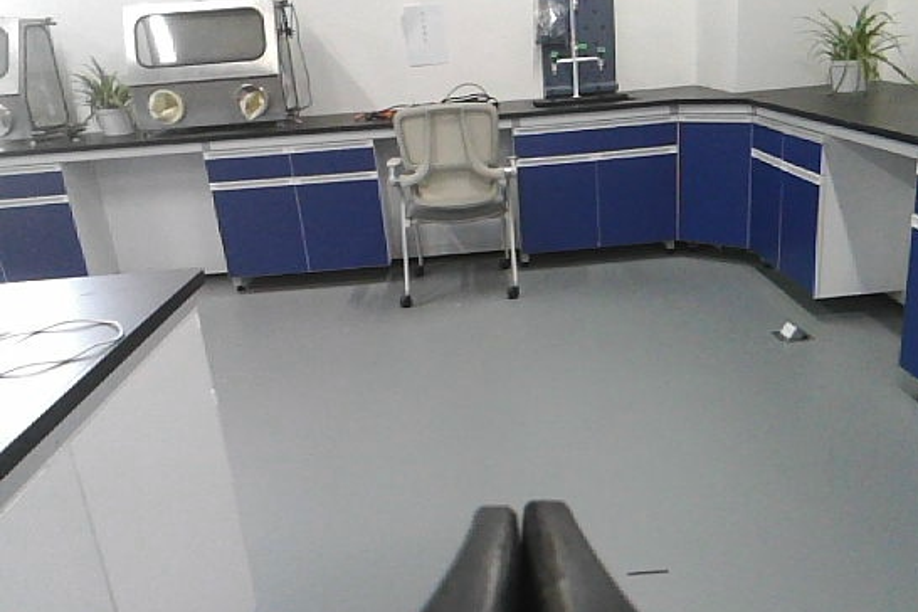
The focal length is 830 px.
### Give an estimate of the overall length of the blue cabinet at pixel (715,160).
22.6 inches

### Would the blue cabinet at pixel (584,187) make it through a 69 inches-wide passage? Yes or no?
Yes

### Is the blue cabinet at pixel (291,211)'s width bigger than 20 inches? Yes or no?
Yes

